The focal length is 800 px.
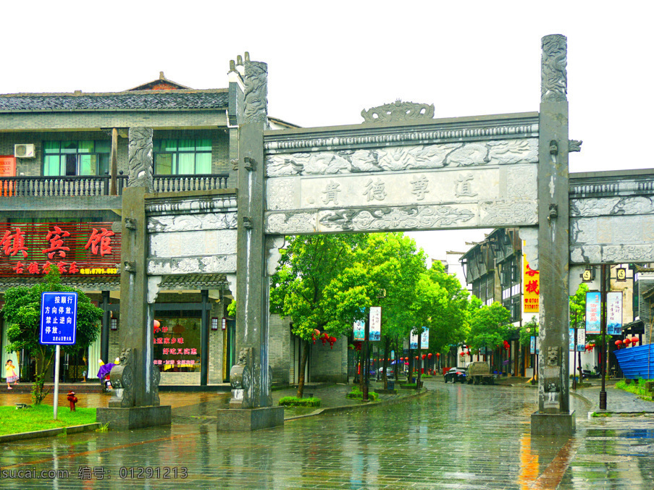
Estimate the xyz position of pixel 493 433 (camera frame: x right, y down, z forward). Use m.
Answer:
(3.56, 4.03, 16.98)

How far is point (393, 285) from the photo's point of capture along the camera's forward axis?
35.8 m

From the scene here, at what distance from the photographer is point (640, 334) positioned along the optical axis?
5499 cm

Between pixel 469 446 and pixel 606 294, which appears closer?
pixel 469 446

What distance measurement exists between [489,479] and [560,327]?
20.6 ft

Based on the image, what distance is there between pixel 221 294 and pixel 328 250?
8.34 metres

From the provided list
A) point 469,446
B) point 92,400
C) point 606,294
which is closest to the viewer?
point 469,446

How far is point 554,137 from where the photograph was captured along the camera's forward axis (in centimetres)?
1581

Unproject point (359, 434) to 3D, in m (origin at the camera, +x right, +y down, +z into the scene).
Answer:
(0.70, 4.06, 17.06)

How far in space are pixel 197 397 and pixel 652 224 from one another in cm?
1952

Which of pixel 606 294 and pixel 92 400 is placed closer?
pixel 92 400

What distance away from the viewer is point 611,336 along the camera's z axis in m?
61.7

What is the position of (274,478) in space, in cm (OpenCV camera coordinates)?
(-66, 295, 1008)

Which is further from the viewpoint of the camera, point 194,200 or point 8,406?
point 8,406

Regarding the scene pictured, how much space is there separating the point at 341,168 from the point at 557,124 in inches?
180

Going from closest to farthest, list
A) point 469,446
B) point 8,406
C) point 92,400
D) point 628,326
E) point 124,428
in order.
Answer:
point 469,446 → point 124,428 → point 8,406 → point 92,400 → point 628,326

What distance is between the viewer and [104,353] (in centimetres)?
3269

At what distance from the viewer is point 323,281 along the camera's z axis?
90.1 ft

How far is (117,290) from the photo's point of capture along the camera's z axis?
1297 inches

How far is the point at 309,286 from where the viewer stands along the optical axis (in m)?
27.1

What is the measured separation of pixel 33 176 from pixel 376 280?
49.7 ft

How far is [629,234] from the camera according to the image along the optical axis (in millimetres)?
15478

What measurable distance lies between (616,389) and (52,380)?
98.3 ft
